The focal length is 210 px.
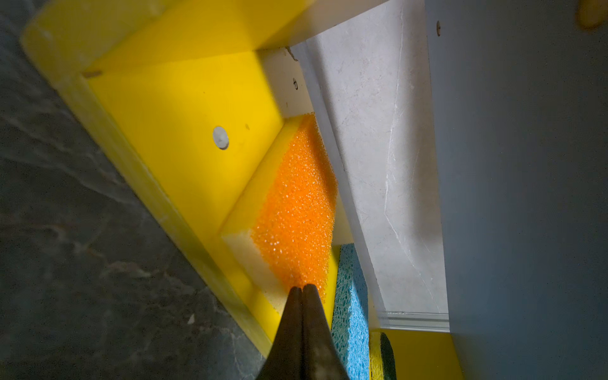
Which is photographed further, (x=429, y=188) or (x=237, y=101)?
(x=429, y=188)

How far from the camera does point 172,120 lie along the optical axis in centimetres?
7.5

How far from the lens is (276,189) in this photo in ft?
0.33

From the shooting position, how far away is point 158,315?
0.235 feet

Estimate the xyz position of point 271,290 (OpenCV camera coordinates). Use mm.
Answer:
(-15, 46, 95)

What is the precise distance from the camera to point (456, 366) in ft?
1.12

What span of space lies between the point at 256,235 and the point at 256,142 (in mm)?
58

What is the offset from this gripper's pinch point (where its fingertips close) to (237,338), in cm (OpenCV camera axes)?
(-3.1, 1.9, 0.7)

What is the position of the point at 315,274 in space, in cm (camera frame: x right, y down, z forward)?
(0.6, 4.7, 11.3)

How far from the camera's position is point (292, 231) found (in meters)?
0.10

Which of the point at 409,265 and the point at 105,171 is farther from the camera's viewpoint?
the point at 409,265

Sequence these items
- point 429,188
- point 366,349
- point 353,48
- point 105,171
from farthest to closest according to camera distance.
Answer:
point 429,188
point 353,48
point 366,349
point 105,171

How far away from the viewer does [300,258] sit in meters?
0.10

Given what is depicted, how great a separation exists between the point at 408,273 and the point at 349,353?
52.6cm

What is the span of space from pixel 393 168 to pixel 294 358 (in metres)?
0.43

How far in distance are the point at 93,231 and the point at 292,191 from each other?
7.4 cm

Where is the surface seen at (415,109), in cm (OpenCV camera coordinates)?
(19.3, -11.4, 36.7)

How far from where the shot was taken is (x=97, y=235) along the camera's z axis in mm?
61

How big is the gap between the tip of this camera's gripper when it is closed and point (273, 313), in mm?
25

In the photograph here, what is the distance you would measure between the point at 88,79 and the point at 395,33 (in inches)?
14.62

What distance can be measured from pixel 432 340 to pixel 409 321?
0.38 meters

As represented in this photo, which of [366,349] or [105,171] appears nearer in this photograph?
[105,171]

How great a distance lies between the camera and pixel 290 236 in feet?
0.33

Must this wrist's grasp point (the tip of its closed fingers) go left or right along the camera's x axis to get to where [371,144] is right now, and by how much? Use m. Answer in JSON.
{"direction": "right", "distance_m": 0.133}

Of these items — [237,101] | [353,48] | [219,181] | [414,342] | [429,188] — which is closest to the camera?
[219,181]

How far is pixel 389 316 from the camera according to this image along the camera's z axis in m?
0.72

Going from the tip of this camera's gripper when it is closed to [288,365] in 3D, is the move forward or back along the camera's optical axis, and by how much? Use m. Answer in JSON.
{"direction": "back", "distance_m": 0.038}
